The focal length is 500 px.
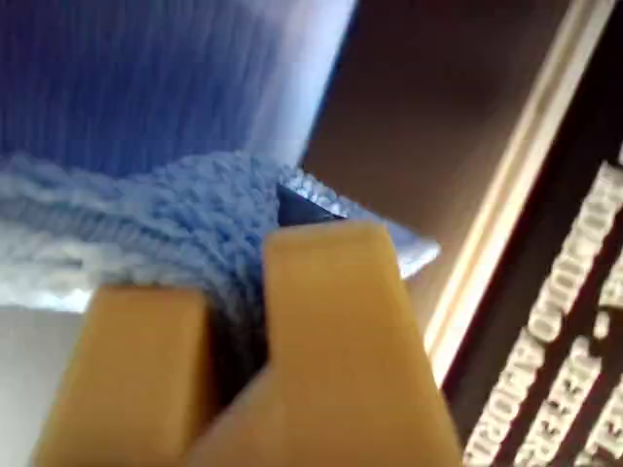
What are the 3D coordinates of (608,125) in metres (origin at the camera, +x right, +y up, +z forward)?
(0.245, 0.107, 0.413)

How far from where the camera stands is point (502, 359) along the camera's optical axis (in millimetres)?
472

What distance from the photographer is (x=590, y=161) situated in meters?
0.422

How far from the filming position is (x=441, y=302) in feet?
1.361

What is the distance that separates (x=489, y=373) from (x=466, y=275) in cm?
12.5

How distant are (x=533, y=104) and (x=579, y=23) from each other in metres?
0.071

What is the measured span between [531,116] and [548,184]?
0.086 m

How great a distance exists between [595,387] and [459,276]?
0.157 m

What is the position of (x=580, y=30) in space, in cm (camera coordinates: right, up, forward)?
(20.3, 17.2, 37.8)

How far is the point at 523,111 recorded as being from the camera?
377 millimetres

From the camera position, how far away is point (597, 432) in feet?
1.397

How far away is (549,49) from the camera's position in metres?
0.368

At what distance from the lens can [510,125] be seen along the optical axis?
37.5cm

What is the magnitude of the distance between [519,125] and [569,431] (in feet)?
0.896

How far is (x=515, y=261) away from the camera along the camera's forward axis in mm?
462

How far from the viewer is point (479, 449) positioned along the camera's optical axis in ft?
1.595

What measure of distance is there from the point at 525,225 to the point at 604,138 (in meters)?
0.096

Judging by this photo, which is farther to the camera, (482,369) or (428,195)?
(482,369)

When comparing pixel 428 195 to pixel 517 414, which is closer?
pixel 428 195

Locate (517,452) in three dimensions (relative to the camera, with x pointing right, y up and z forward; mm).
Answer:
(189, -189, 465)
